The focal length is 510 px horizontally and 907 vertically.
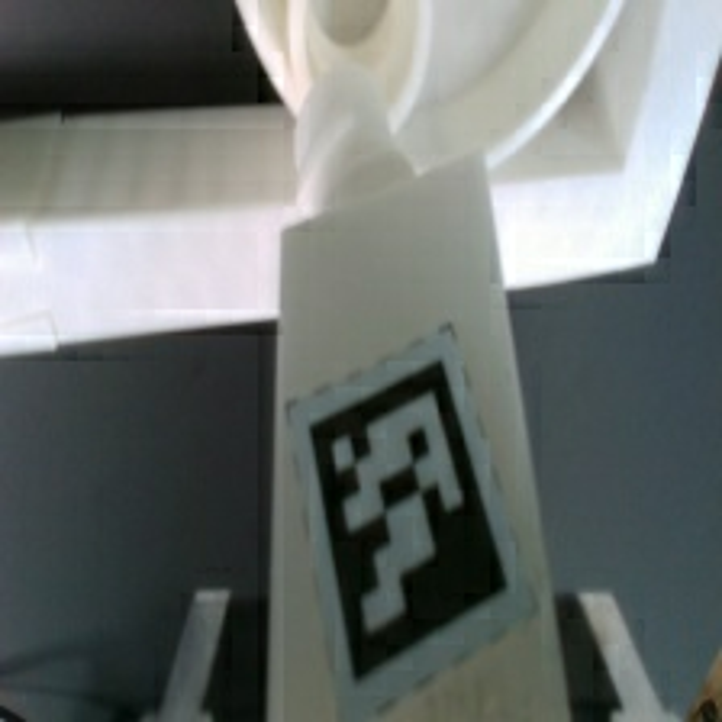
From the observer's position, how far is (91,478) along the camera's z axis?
0.191 meters

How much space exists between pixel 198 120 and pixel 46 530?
121 mm

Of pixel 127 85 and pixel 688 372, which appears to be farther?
pixel 688 372

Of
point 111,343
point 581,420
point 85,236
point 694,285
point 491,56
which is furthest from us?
point 581,420

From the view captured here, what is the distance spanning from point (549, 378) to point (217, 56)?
5.81 inches

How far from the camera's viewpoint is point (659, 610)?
307 millimetres

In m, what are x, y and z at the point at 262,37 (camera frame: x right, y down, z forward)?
(-0.023, -0.040, 0.114)

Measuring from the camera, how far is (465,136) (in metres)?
0.139

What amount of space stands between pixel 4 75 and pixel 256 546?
0.133m

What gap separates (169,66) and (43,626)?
6.28 inches

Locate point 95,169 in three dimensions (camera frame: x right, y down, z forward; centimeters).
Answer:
(-6.8, -2.6, 12.8)

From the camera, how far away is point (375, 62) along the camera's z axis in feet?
0.432

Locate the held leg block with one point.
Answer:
(388, 388)

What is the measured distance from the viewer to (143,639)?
0.763ft

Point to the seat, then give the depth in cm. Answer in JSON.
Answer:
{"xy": [452, 82], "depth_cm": 14.3}

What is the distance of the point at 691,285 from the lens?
206 millimetres

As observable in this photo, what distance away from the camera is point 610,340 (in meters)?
0.210

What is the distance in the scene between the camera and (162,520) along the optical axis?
206mm

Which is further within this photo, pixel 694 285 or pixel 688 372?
pixel 688 372

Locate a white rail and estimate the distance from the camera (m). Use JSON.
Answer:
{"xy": [130, 243], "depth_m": 0.123}
